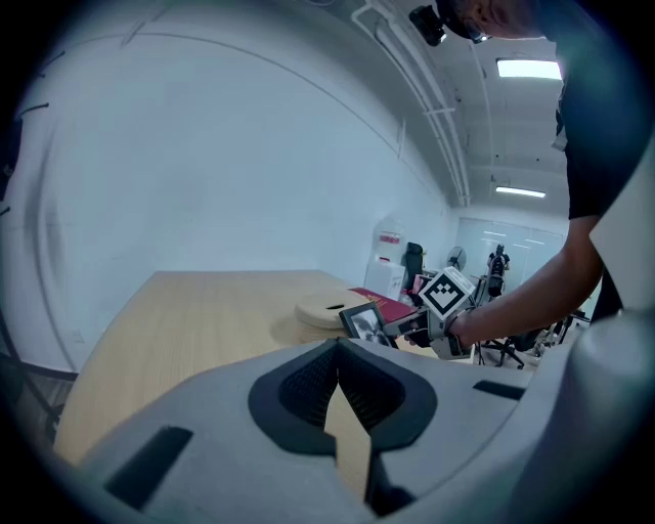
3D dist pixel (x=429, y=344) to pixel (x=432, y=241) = 3.399 m.
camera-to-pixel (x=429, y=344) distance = 0.275 m.
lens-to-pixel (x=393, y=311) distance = 0.477 m.
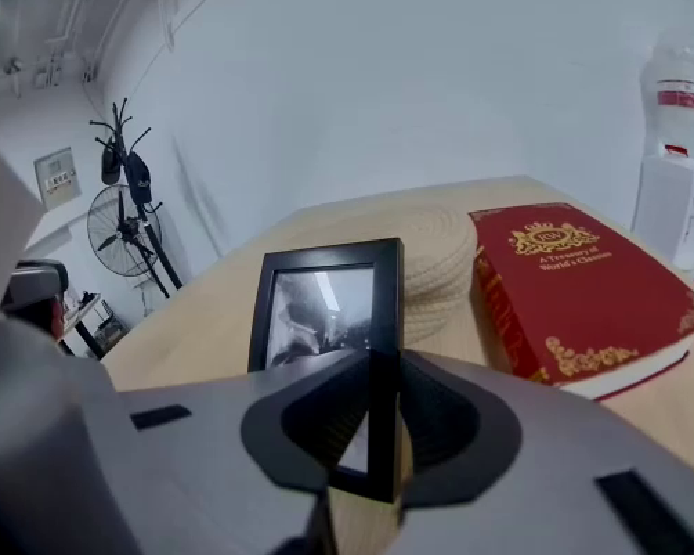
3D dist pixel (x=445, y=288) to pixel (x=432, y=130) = 0.728 m.
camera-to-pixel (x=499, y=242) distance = 0.190 m.
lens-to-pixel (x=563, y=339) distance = 0.084 m.
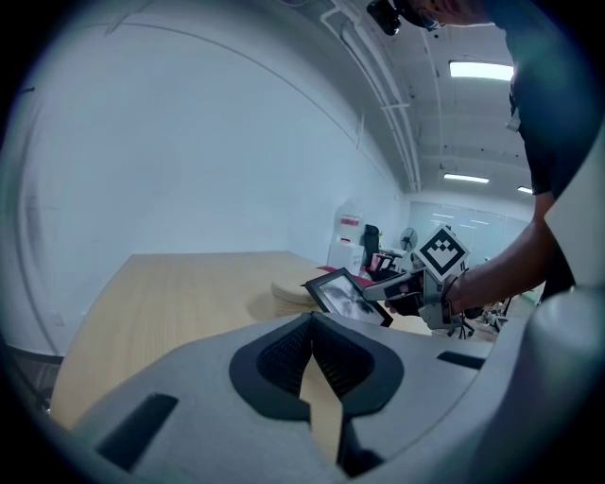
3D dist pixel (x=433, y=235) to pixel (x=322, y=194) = 1.261 m.
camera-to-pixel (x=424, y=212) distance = 3.752 m.
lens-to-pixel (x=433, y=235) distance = 0.174 m.
